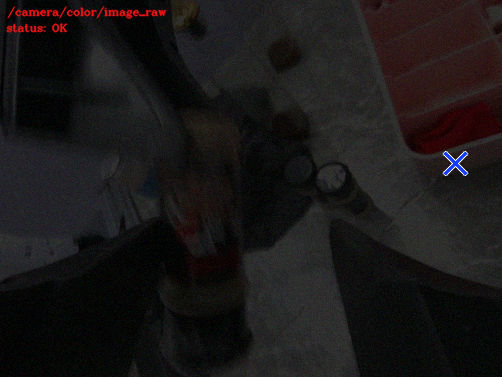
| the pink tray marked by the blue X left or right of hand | Right. |
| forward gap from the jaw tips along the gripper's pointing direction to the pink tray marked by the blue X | 0.15 m. |
